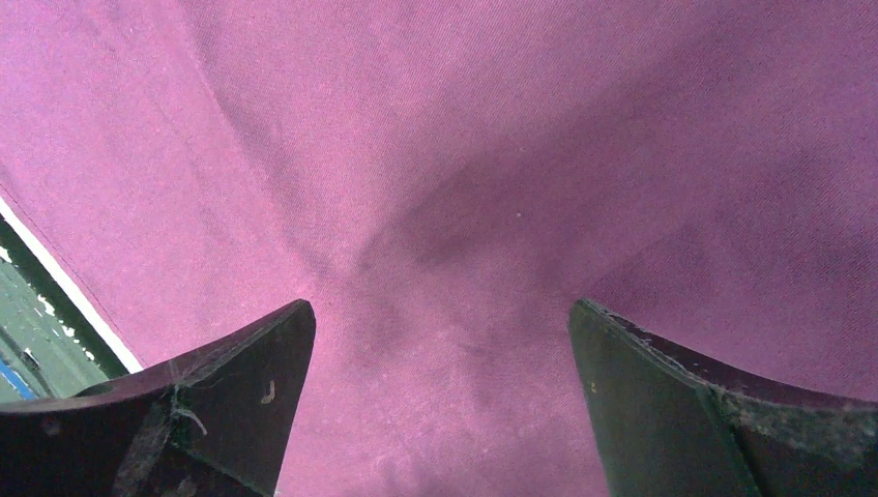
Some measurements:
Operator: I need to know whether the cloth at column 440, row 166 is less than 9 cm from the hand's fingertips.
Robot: yep
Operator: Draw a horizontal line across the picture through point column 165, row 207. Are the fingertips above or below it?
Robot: below
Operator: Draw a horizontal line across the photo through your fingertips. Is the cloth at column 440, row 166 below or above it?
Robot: above
